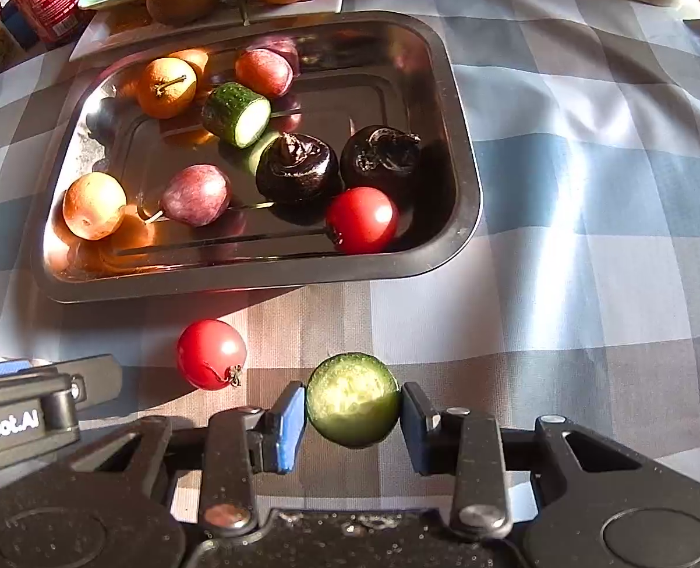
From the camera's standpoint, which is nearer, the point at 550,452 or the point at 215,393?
the point at 550,452

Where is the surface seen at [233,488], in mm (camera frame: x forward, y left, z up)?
(63, 19, -33)

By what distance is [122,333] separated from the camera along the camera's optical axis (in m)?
0.223

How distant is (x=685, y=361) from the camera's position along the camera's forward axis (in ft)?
0.622

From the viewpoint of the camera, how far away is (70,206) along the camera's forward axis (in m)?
0.213

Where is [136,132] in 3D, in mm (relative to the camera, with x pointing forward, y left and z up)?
(270, 152, 107)

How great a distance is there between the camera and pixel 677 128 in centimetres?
23.6

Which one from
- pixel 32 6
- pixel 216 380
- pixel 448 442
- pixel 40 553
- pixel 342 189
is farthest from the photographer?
pixel 32 6

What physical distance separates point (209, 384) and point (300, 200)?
10.4 cm

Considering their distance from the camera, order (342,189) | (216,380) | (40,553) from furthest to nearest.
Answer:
(342,189) → (216,380) → (40,553)

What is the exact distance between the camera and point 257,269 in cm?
19.1

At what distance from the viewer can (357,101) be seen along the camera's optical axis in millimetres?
257

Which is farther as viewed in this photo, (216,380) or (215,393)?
(215,393)

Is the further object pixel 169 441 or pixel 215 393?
pixel 215 393

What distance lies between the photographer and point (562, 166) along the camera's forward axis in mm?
228

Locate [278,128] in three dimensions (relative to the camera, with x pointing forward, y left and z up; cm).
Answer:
(25.7, 4.5, 9.7)

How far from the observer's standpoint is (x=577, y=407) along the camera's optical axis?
0.190m

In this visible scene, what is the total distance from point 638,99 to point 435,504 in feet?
0.983

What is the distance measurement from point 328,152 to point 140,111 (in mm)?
159

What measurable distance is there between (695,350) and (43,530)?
28.4 cm

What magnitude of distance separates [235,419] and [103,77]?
289 millimetres

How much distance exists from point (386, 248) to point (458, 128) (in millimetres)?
73

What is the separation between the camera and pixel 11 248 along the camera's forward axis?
25.2cm
